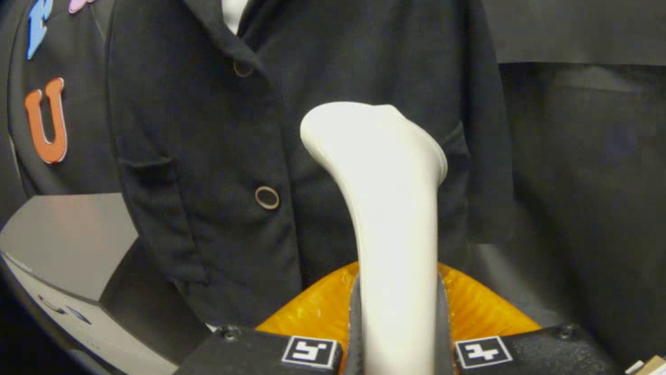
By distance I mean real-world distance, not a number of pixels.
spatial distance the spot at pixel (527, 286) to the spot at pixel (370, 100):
25.6 inches
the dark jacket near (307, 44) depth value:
7.8 inches
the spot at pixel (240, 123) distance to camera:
8.2 inches
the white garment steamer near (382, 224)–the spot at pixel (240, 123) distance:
5.7 inches
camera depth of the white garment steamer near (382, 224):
4.7 inches
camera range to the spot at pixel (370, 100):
8.2 inches
